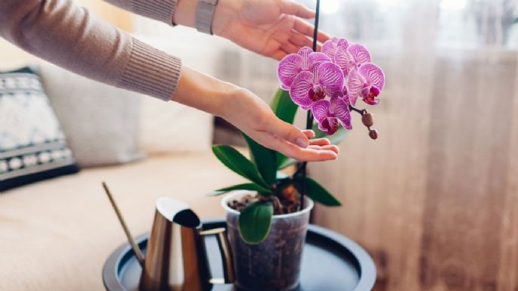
Which lies at the greater depth: the decorative pillow @ (94, 118) or the green orchid leaf @ (242, 187)?
(1) the green orchid leaf
(2) the decorative pillow
(2)
What distance separates the pot rim @ (274, 217) from the camera?
(1) 1.16 m
(2) 0.26 m
(3) 0.55 m
(4) 2.45 m
(1)
Which has the larger distance to the camera, the point at (447, 238) or the orchid plant @ (329, 109)?
(1) the point at (447, 238)
(2) the orchid plant @ (329, 109)
(1)
please estimate depth for the point at (16, 7)
(1) 0.53 m
(2) 0.27 m
(3) 1.06 m
(3)
Pick the nearer of the point at (84, 140) and the point at (22, 235).
(1) the point at (22, 235)
(2) the point at (84, 140)
(1)
